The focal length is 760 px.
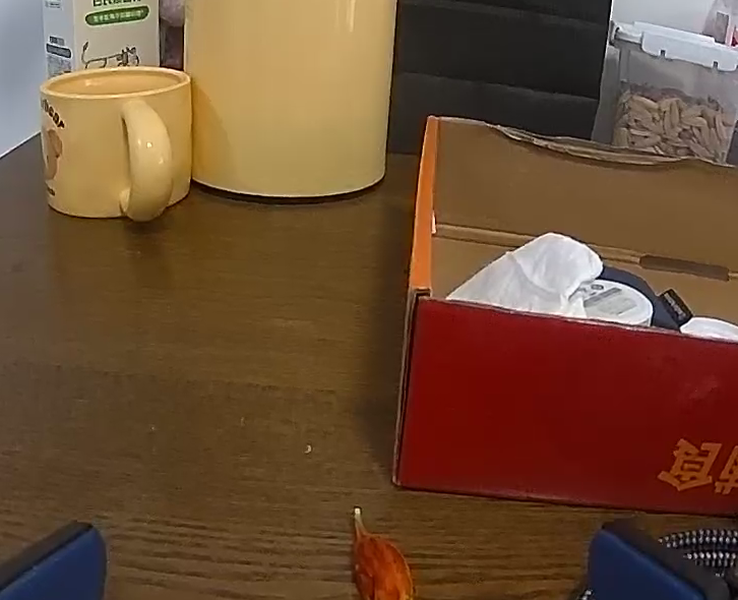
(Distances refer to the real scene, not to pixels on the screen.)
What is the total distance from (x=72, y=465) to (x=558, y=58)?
0.47 metres

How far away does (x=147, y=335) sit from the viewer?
1.048 ft

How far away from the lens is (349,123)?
47.2cm

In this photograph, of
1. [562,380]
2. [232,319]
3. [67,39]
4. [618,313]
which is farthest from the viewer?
[67,39]

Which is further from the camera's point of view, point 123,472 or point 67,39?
point 67,39

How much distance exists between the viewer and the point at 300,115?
17.84 inches

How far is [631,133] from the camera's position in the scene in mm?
571

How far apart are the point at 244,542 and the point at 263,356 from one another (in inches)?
4.17

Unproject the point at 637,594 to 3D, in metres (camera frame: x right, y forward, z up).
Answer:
(0.045, 0.114, -0.049)

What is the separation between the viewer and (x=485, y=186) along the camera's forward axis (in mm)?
420

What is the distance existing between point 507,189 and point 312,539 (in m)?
0.26

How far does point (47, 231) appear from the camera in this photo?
0.41 m

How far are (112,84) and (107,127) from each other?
87mm

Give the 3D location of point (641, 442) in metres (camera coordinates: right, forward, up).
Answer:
(0.084, 0.221, -0.043)

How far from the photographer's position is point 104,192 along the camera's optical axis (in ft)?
1.39

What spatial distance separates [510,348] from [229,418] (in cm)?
11.3

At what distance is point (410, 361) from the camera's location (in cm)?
21.9

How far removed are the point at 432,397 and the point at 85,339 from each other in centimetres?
16.9

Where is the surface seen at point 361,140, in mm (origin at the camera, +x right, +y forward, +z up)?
(-5, 483, 103)

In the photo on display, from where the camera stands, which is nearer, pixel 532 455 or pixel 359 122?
pixel 532 455

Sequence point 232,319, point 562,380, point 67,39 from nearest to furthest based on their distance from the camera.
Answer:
point 562,380 < point 232,319 < point 67,39

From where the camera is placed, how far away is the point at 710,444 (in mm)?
219
